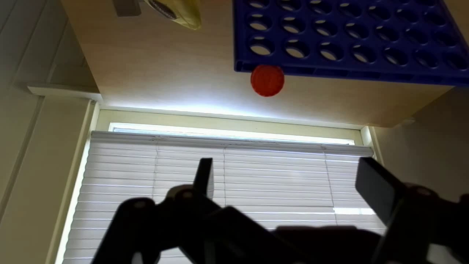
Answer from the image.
Give me the range from the camera to the token. Use a full sentence.
Answer: The token has a depth from the camera of 10 inches.
Checking: how far is the grid from my camera right now? Use a full sentence.
Answer: The distance between the lens and the grid is 11 inches.
